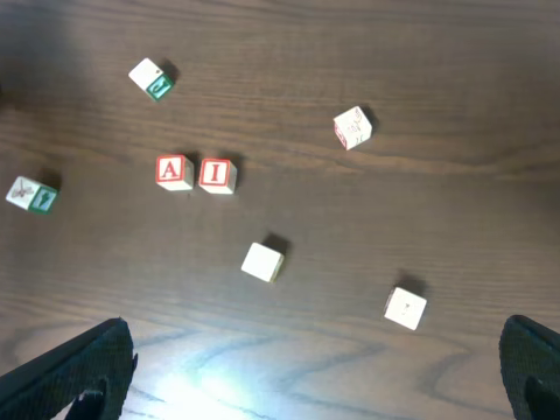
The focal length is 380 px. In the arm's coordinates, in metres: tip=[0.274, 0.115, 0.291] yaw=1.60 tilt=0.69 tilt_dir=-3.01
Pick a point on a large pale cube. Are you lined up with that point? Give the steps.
Large pale cube: at (405, 303)
Where the gripper would land if lowered vertically: (337, 317)
Offset right in the picture ≈ 0.064 m
Offset up in the picture ≈ 0.013 m
Picture right, in the arm's axes = (cos(yaw), sin(yaw)) = (cos(1.60), sin(1.60)) = (-0.029, 1.000)
Picture up, in the arm's axes = (-sin(yaw), cos(yaw)) = (-1.000, -0.029)
Move = offset right * picture right + offset up * picture up = 0.064 * (-0.029, 1.000) + 0.013 * (-1.000, -0.029) = (-0.015, 0.064) m
Goal = tip + move = (0.274, 0.115) + (-0.015, 0.064) = (0.259, 0.179) m
Length of the move = sqrt((-0.015)^2 + 0.064^2) = 0.066 m
Lined up (within 0.02 m)? 0.066 >= 0.02, so no
